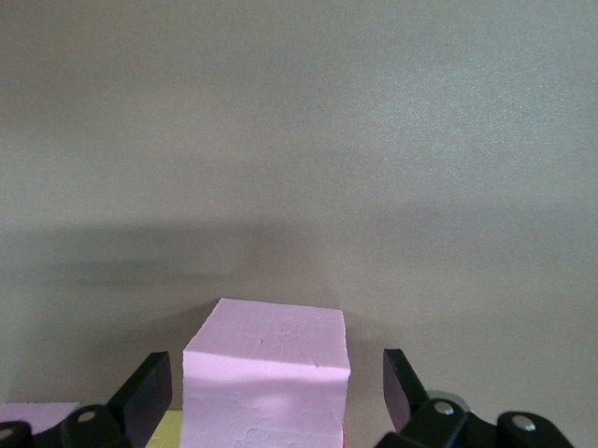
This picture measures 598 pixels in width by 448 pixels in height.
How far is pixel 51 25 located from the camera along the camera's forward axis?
17.2 centimetres

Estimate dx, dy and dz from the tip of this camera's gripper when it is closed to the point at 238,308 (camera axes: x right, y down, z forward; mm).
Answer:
(-19, -20, 7)

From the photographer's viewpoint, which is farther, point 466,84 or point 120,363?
point 120,363

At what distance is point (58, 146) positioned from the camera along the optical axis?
179 mm

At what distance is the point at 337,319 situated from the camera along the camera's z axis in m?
0.171

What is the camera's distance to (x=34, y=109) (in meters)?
0.177

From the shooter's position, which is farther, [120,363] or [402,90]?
[120,363]

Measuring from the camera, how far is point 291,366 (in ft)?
0.408

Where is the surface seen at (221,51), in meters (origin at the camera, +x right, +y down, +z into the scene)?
(-0.037, -0.082, 0.169)

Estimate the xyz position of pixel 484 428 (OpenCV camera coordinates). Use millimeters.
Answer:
(52, 58, 101)

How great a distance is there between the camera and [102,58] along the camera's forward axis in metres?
0.173

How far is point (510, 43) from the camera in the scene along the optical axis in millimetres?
166

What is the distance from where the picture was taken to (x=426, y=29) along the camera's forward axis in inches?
6.56

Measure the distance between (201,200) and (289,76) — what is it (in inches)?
2.87

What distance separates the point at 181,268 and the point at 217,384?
72 millimetres

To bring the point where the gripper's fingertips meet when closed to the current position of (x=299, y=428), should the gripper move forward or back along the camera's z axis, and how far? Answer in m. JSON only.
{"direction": "back", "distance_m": 0.037}

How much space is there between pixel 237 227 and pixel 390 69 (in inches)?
4.12

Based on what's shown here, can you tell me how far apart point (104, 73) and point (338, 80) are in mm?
113

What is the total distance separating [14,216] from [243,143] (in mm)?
125

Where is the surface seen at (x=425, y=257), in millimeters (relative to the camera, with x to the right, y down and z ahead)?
(62, 16, 180)

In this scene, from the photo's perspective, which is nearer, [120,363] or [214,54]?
[214,54]

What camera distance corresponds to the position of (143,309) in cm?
18.6

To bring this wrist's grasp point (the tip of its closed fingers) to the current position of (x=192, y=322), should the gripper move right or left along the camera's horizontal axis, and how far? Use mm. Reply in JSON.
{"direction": "left", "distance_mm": 45}

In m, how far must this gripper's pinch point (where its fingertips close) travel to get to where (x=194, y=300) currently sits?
0.053

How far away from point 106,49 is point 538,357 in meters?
0.266
